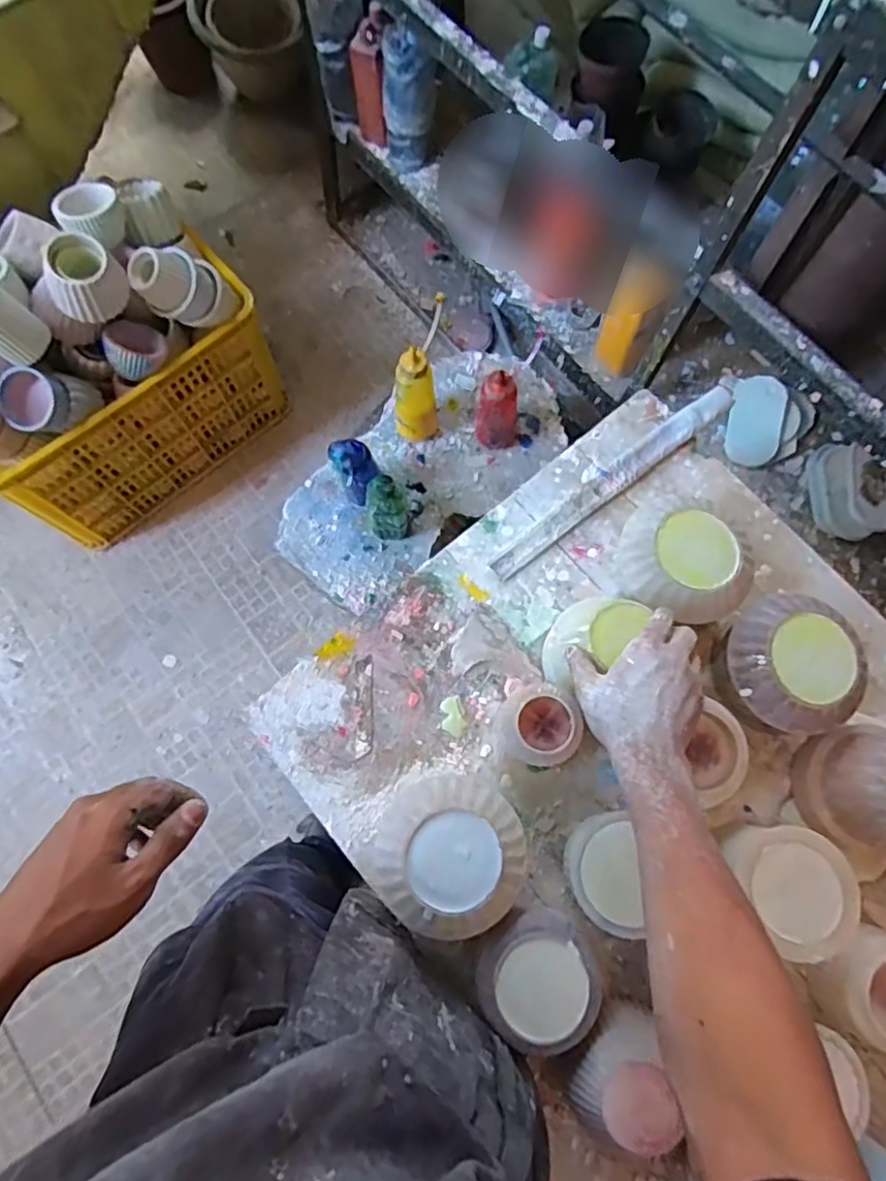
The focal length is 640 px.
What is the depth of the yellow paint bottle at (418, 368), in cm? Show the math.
Opposite edges: (437, 293), (432, 438)
Actual span ≈ 23.3 cm
Span in the image = √((437 - 432)² + (438 - 293)²) = 145 px
Depth = focal length × actual span / span in the image = 640 × 23.3 / 145 = 102.8 cm
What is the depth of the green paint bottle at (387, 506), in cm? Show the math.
Opposite edges: (381, 473), (391, 540)
Actual span ≈ 10.8 cm
Span in the image = √((391 - 381)² + (540 - 473)²) = 68 px
Depth = focal length × actual span / span in the image = 640 × 10.8 / 68 = 101.6 cm
